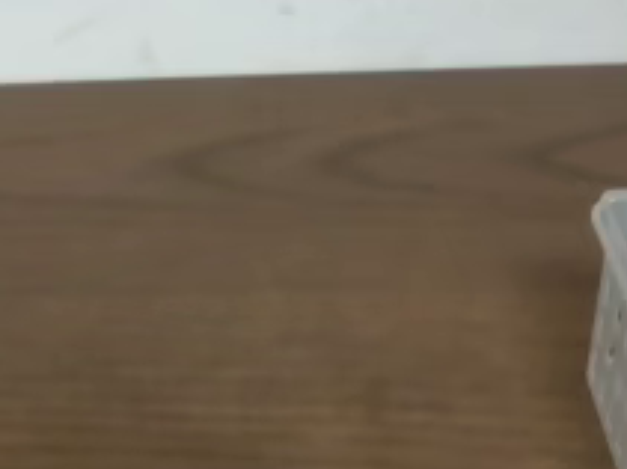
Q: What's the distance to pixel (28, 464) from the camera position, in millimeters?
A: 384 mm
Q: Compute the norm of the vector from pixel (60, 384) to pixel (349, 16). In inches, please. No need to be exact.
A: 12 in
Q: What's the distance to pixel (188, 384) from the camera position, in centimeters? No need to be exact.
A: 42 cm
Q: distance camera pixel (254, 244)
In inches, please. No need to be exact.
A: 20 in
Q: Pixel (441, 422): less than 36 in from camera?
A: yep
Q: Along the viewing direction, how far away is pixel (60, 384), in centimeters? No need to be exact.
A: 42 cm
